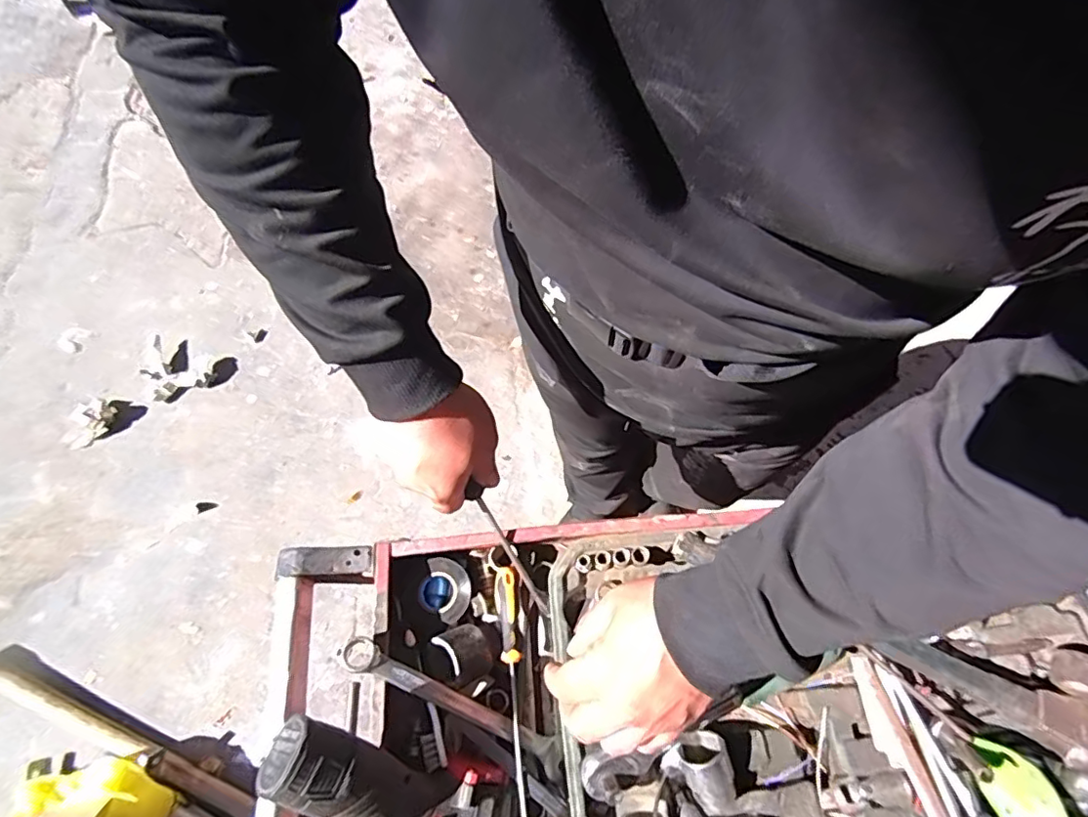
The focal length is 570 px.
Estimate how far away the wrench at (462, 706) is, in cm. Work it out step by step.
Edge pixels: (342, 646), (560, 761)
Physical span across the view ≈ 21.7 cm
Apparent span = sqrt((560 - 342)^2 + (761 - 646)^2) = 246 px
Distance from the camera = focal length * physical span / apparent span = 570 * 21.7 / 246 = 50.3 cm
